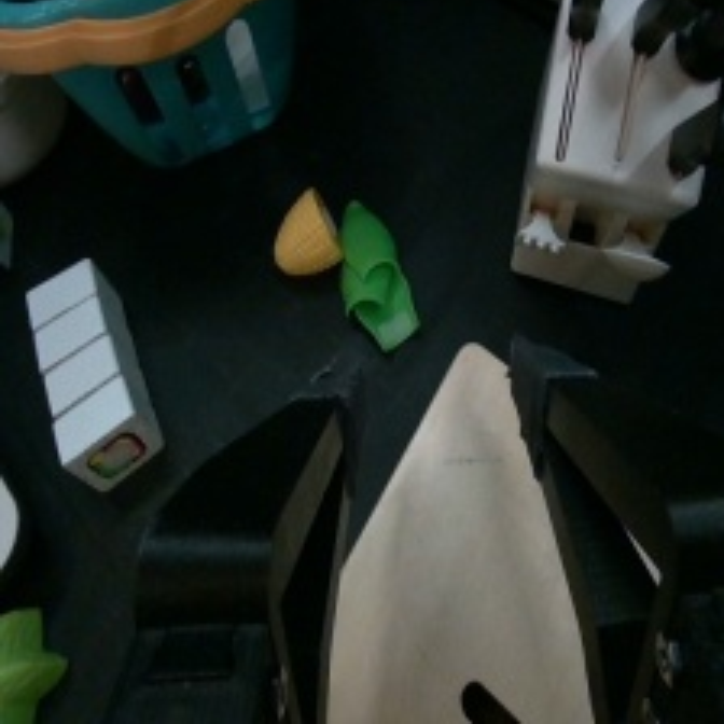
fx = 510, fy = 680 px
Operator: In comparison with the green toy, is the white knife block located at <615, 143> positioned left or right in the photo? Format: JSON
Robot: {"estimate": "right"}
Operator: To get to the small white box located at <88, 376>, does the green toy need to travel up or down in the frame? Format: JSON
Robot: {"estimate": "down"}
Operator: Seen from the wrist camera, is moving the small white box located at <88, 376> toward the cream flat board located at <473, 560> a move to the right or to the left? Format: JSON
Robot: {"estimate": "right"}
Operator: Moving the green toy toward the cream flat board located at <473, 560>: up or down, as seen in the picture? Format: JSON
Robot: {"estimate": "down"}
